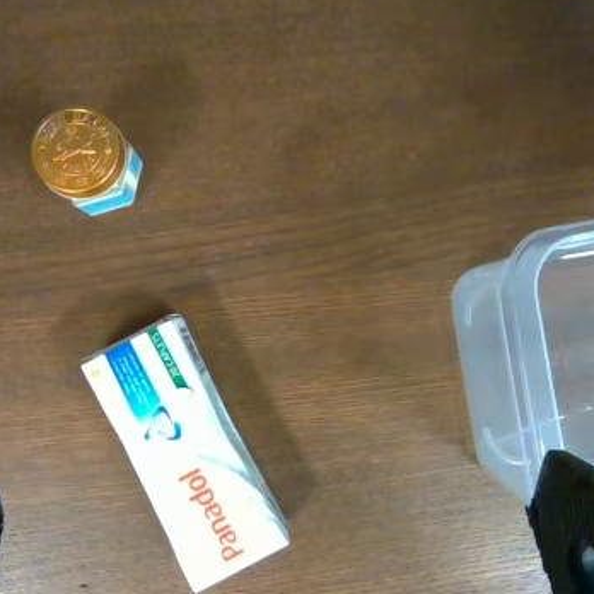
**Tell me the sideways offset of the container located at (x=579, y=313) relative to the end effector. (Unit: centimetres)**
It comes to 16.6 centimetres to the right.

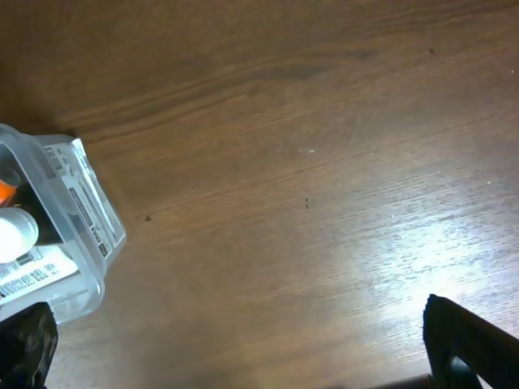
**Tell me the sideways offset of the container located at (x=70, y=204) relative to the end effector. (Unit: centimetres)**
It comes to 10.5 centimetres to the left.

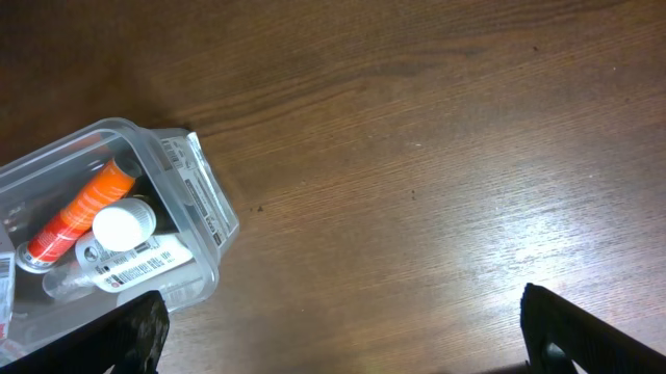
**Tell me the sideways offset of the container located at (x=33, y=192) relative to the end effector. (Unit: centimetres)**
It comes to 28.9 centimetres to the left.

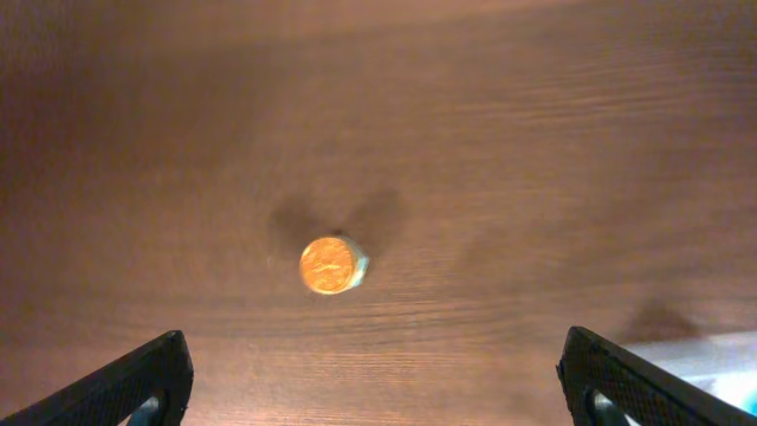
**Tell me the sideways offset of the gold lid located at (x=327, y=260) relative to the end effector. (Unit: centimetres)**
It comes to 3.6 centimetres to the left.

